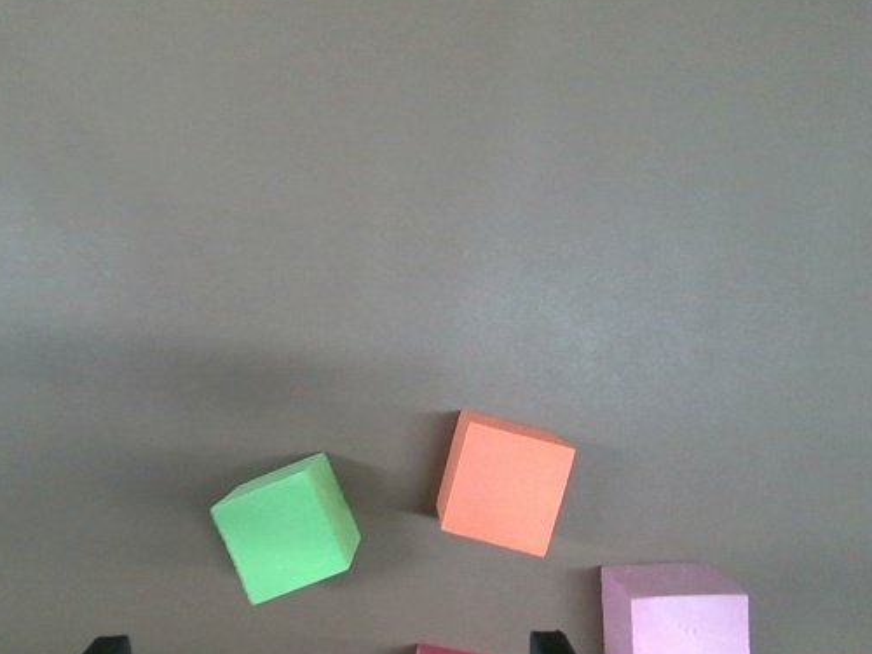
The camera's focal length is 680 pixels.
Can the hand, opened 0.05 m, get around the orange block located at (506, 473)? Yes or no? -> no
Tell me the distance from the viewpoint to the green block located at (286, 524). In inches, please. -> 14.6 in
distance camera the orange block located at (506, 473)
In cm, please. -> 36.4 cm
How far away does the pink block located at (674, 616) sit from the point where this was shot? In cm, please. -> 36.3 cm
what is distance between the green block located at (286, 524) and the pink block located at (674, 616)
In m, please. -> 0.216 m
